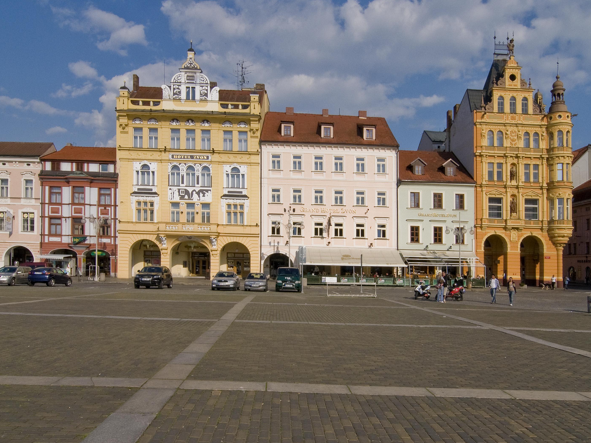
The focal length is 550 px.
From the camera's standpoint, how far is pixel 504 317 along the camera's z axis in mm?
22661

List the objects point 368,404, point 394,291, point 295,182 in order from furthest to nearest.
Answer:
point 295,182
point 394,291
point 368,404

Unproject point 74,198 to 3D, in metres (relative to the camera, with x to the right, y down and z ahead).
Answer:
(-21.93, -2.32, 55.95)

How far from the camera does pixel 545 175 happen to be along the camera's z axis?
55735 mm

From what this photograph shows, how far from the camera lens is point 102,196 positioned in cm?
5604

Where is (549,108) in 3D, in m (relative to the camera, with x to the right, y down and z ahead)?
(26.52, -11.74, 56.06)

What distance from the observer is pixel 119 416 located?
712 centimetres

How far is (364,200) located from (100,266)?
2733 centimetres

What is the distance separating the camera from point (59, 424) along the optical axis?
6761mm

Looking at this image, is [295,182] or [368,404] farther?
[295,182]

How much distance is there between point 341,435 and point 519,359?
7.06 metres

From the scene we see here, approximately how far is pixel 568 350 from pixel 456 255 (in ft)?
134

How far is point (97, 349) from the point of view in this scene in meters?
11.9

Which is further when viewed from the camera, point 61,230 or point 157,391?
point 61,230

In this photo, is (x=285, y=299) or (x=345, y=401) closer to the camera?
(x=345, y=401)

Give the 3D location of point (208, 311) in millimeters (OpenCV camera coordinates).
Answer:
(-3295, 3397, 21159)

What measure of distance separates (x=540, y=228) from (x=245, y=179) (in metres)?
30.3

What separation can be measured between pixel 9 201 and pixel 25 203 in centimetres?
161

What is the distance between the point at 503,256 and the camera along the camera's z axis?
56.1m

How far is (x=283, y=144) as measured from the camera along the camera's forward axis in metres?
54.1

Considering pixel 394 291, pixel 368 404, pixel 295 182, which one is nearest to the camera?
pixel 368 404

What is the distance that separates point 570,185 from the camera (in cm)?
5506

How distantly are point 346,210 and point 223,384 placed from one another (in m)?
45.6
